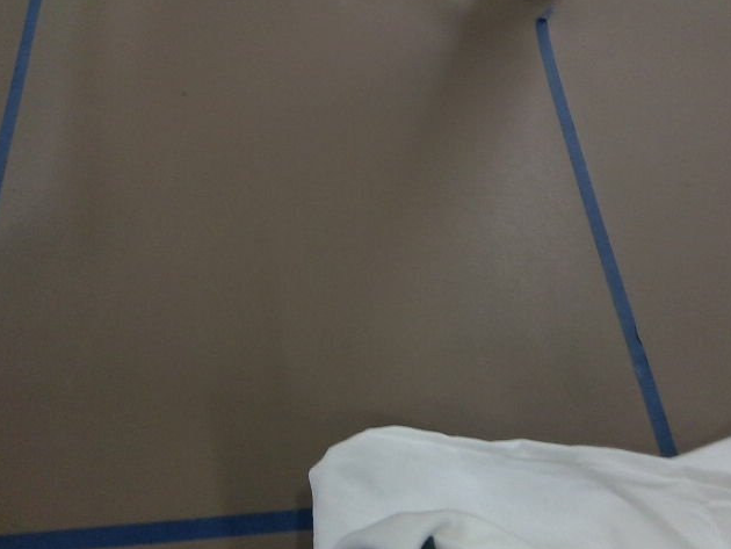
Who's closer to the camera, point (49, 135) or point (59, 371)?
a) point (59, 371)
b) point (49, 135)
a
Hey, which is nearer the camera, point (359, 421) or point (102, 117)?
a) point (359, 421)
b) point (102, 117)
a
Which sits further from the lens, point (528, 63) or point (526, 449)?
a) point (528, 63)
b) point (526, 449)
a
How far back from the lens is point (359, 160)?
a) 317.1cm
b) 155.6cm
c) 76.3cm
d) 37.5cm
d
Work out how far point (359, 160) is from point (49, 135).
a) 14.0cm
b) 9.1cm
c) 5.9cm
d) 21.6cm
d
